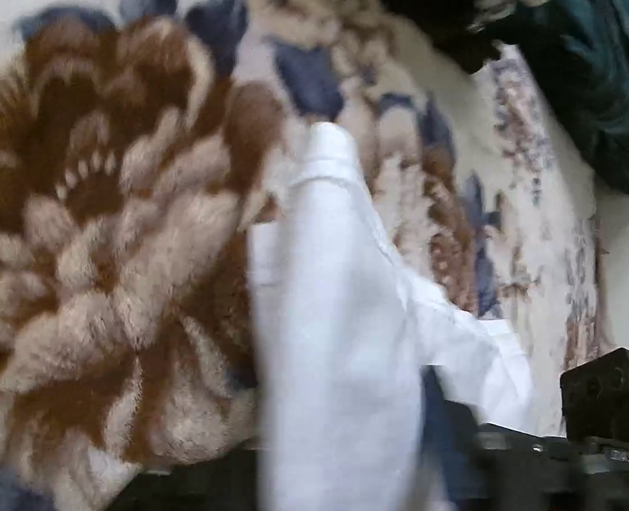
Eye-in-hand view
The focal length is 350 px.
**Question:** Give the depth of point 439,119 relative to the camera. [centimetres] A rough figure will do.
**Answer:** 23 cm.

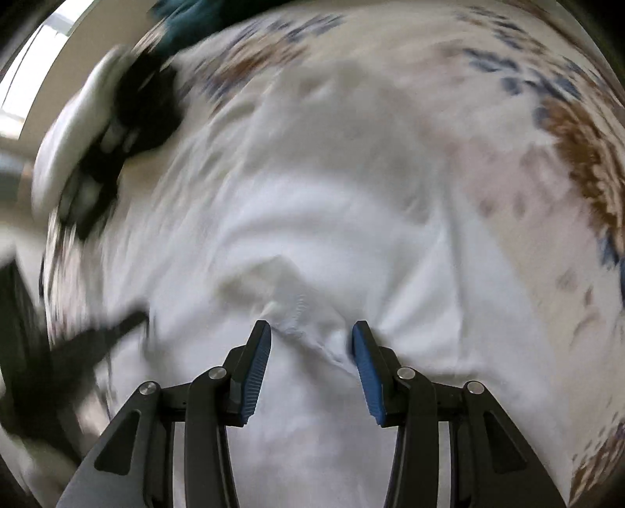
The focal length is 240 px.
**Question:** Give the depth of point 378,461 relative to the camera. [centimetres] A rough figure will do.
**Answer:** 11 cm.

